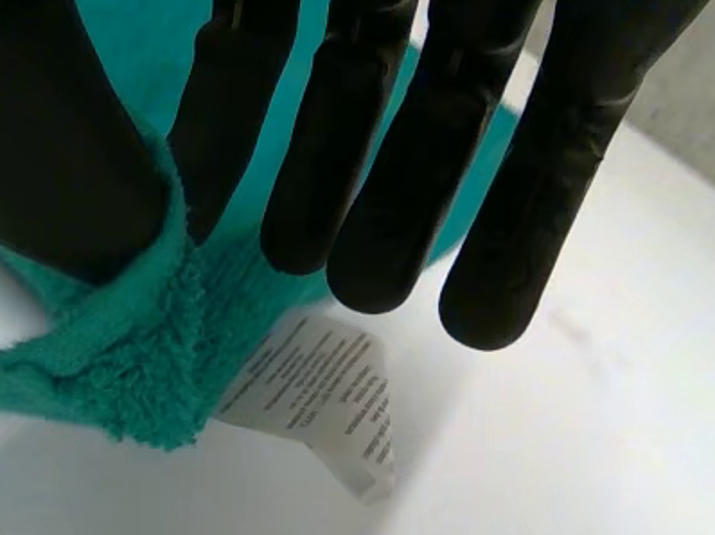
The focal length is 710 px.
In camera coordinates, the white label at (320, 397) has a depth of 19.2 centimeters.
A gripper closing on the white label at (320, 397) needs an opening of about 4.4 centimeters.
